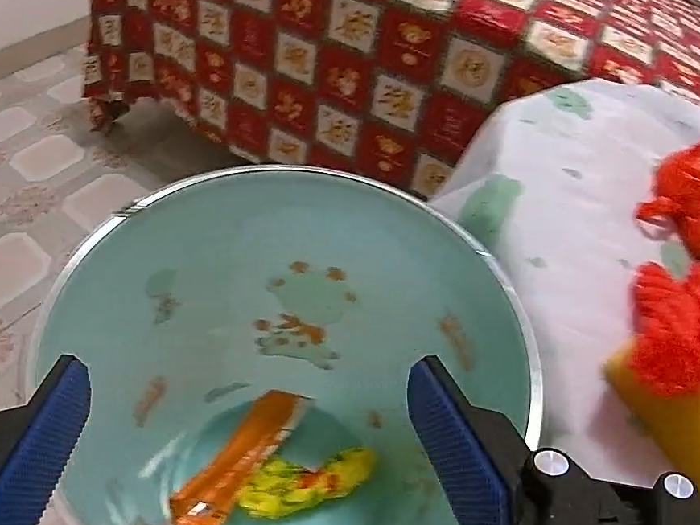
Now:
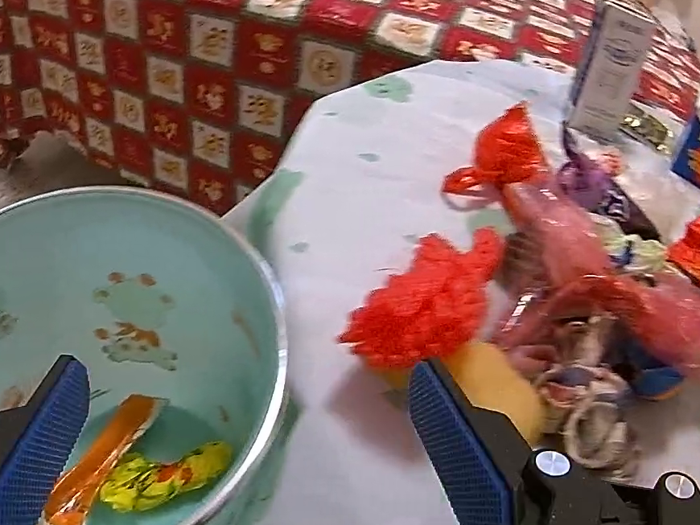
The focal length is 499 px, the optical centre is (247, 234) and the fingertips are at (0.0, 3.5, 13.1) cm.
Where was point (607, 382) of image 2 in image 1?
out of view
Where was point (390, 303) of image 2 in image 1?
[679, 334]
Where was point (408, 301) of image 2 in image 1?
[690, 333]
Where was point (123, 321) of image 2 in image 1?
[289, 314]
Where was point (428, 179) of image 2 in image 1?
[622, 204]
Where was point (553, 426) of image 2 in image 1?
out of view
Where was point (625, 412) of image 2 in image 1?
out of view
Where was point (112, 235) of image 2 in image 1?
[306, 223]
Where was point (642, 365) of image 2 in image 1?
out of view
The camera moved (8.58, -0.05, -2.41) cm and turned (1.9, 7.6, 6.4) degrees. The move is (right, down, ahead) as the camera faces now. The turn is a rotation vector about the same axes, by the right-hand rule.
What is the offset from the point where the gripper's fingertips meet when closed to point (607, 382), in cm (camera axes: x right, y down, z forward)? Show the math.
Match in image 1: out of view, so can't triangulate
Estimated depth ≈ 15.6 cm
Right of the camera ≈ 14.6 cm
Down from the camera ≈ 6.0 cm
From the fingertips = (right, down, depth) - fingertips = (14.6, 6.0, 15.6) - (0.0, 3.5, 13.1) = (14.6, 2.5, 2.5) cm
Between the fingers? no
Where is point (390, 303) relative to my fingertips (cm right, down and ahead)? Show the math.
Match in image 1: (679, 334)
Lens distortion: too large to triangulate
Estimated depth ≈ 16.1 cm
Right of the camera ≈ 4.8 cm
Down from the camera ≈ 2.3 cm
From the fingertips = (right, down, depth) - fingertips = (4.8, 2.3, 16.1) - (0.0, 3.5, 13.1) = (4.8, -1.2, 3.0) cm
Between the fingers? no
